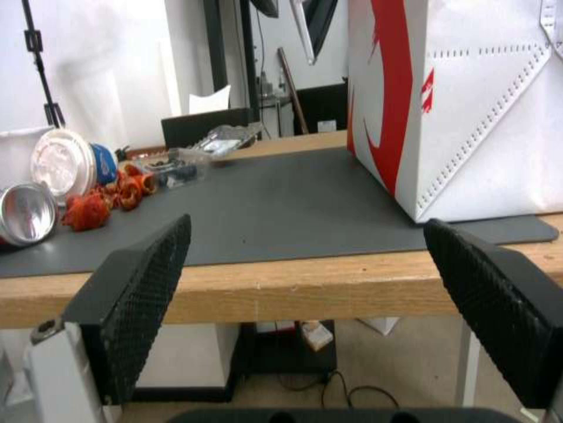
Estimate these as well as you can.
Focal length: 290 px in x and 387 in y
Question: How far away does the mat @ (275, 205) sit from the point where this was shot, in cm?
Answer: 32.9 centimetres.

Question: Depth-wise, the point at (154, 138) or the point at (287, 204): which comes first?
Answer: The point at (287, 204).

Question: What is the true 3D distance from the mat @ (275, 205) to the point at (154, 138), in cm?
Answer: 66.2 centimetres.

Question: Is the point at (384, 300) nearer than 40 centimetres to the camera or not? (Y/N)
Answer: Y.

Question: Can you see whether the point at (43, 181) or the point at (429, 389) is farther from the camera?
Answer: The point at (429, 389).

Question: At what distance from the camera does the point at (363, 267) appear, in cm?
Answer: 19.9 centimetres.

